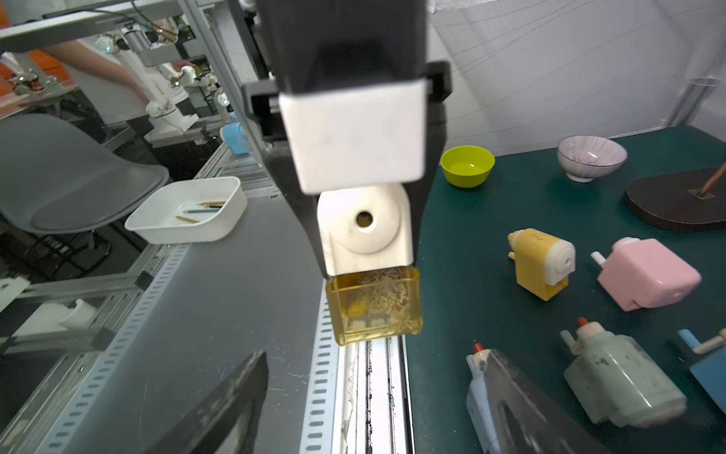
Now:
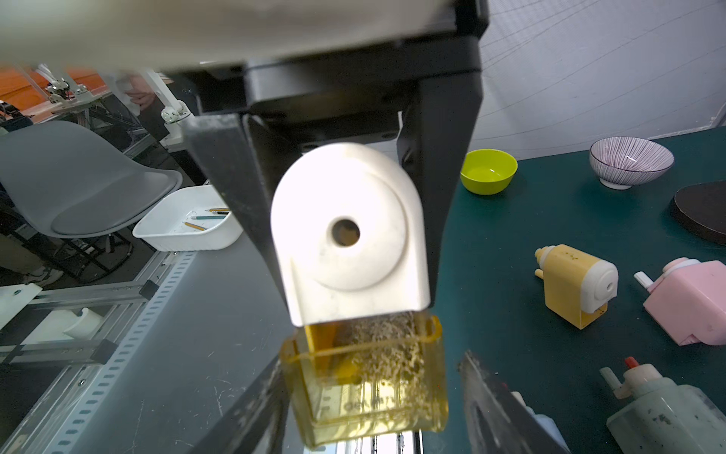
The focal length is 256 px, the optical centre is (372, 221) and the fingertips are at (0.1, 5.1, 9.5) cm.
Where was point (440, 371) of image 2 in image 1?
[418, 298]
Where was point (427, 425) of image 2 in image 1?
[410, 331]
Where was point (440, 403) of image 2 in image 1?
[418, 320]
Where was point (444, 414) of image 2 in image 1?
[420, 325]
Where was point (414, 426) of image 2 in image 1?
[400, 333]
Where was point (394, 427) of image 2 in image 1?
[387, 334]
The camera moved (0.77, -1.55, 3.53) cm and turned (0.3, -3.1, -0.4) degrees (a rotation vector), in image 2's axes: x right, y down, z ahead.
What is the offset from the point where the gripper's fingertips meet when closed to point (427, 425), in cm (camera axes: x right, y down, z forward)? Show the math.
Same point in image 1: (410, 331)
Lens distortion: small
Corrected for the turn = (410, 331) rotated by (-0.3, 3.1, 0.4) degrees = (424, 334)
Parallax in y = 334 − 425 = -91 px
Pixels from centre = 334 − 221 = 113 px
Depth = (focal length × move down − pixels from centre × move ahead) ÷ parallax = (256 × (-1.55) − 113 × 3.53) ÷ (-91) = (-396.8 − 398.89) ÷ (-91) = -795.69 ÷ (-91) = 8.7 cm
Right of the camera ≈ 1.9 cm
Down from the camera ≈ 6.5 cm
Offset = (right, down, depth) − fingertips = (1.9, 6.5, 8.7) − (0.1, 5.1, 9.5) = (1.8, 1.4, -0.8) cm
If I closed now, would that point be between the fingertips? yes
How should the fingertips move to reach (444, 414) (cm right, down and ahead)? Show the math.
Same point in image 1: (420, 325)
Lens distortion: small
Corrected for the turn = (420, 325) rotated by (-0.3, 3.1, 0.4) degrees = (434, 328)
Parallax in y = 328 − 414 = -86 px
Pixels from centre = 328 − 221 = 107 px
Depth = (focal length × move down − pixels from centre × move ahead) ÷ parallax = (256 × (-1.55) − 107 × 3.53) ÷ (-86) = (-396.8 − 377.71) ÷ (-86) = -774.51 ÷ (-86) = 9.0 cm
Right of the camera ≈ 2.5 cm
Down from the camera ≈ 6.4 cm
Offset = (right, down, depth) − fingertips = (2.5, 6.4, 9.0) − (0.1, 5.1, 9.5) = (2.4, 1.3, -0.5) cm
If I closed now, would that point be between the fingertips? maybe
